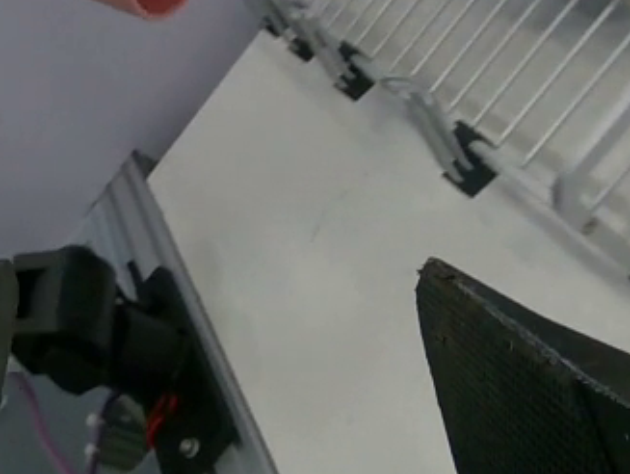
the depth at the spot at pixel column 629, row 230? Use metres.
about 0.395 m
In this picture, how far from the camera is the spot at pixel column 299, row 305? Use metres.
about 0.540 m
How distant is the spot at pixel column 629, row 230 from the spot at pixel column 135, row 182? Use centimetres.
about 51.4 cm
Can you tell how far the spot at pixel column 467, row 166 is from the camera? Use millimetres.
about 403 mm
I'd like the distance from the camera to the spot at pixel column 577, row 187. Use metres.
about 0.322 m
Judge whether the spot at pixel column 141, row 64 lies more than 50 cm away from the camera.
yes
